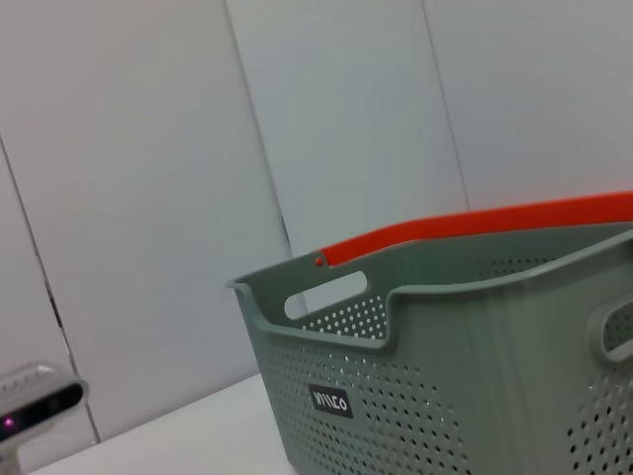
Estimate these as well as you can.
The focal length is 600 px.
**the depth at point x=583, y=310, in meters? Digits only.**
0.324

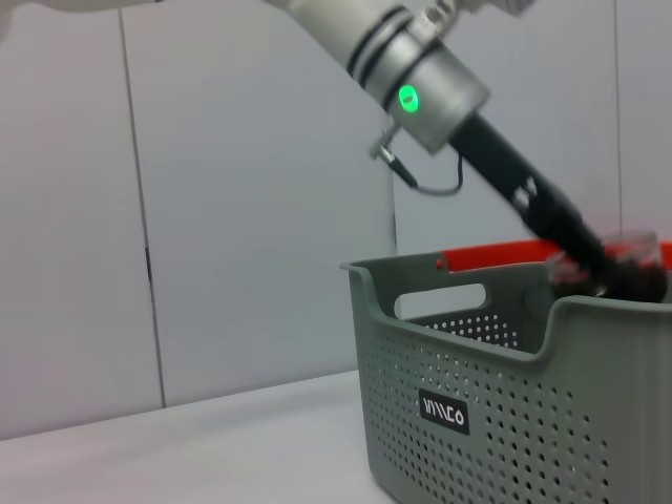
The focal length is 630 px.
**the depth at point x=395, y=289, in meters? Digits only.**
0.617

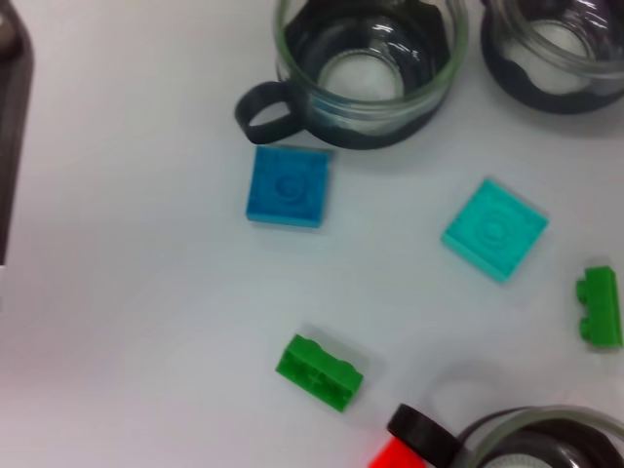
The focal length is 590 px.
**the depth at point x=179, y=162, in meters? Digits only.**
0.276

